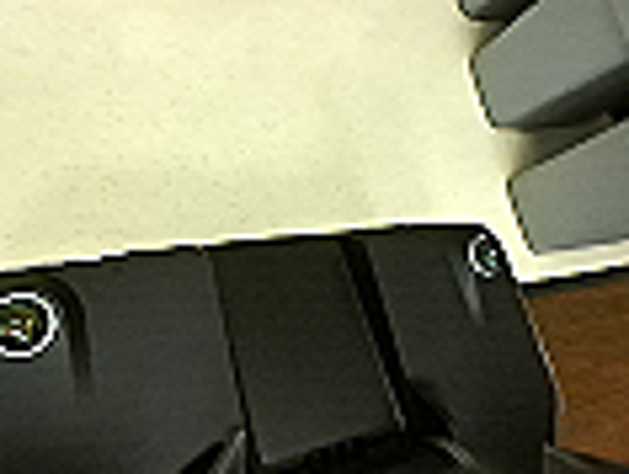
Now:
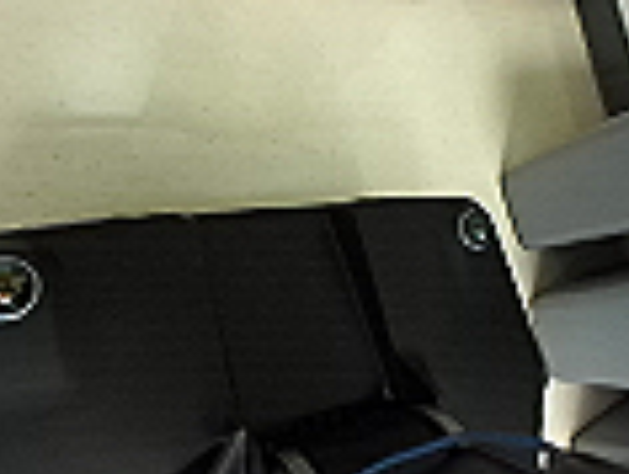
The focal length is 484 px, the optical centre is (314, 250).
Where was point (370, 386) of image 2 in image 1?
[381, 413]
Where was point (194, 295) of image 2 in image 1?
[206, 325]
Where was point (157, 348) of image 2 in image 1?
[169, 378]
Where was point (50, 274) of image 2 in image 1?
[66, 306]
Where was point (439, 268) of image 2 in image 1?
[449, 295]
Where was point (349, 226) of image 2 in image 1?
[359, 254]
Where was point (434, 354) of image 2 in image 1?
[446, 381]
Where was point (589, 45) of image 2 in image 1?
hidden
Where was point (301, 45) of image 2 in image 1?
[309, 78]
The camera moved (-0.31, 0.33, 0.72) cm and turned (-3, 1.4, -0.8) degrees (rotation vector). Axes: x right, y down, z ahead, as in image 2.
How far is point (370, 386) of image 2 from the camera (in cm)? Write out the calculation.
In image 1: (381, 413)
Lens distortion: small
Without the rotation = (381, 413) rotated by (3, -1.4, 0.8) degrees = (366, 386)
Parallax in x = 366 − 370 = -4 px, too small to triangulate
Estimated depth ≈ 54.5 cm
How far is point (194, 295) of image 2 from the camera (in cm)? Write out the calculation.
In image 1: (206, 325)
Lens distortion: small
Without the rotation = (206, 325) rotated by (3, -1.4, 0.8) degrees = (193, 298)
Parallax in y = 298 − 295 = 3 px, too small to triangulate
Estimated depth ≈ 47.4 cm
